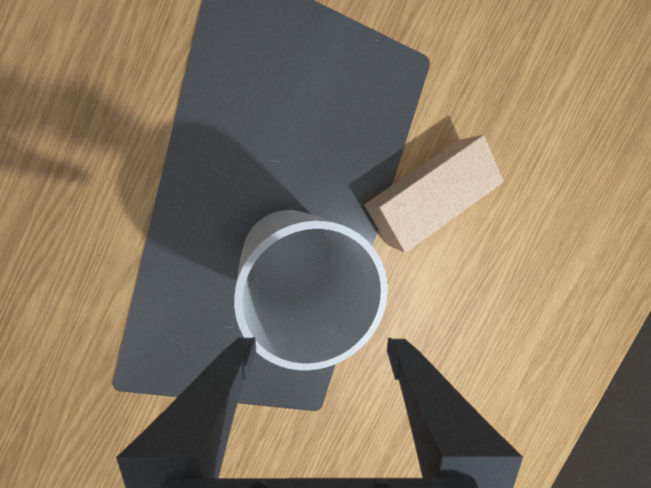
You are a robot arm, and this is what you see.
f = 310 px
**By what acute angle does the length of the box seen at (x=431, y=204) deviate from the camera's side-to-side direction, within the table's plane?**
about 33°

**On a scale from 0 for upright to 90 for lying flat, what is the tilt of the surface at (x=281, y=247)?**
about 90°

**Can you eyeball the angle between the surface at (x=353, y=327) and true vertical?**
about 1°

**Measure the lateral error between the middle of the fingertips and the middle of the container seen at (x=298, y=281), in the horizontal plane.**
about 0.4 inches

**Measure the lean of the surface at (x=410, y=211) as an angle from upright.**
about 90°

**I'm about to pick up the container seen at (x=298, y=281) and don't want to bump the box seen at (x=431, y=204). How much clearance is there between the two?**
about 1.9 inches

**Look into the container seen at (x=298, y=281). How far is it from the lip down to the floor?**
about 4.9 inches

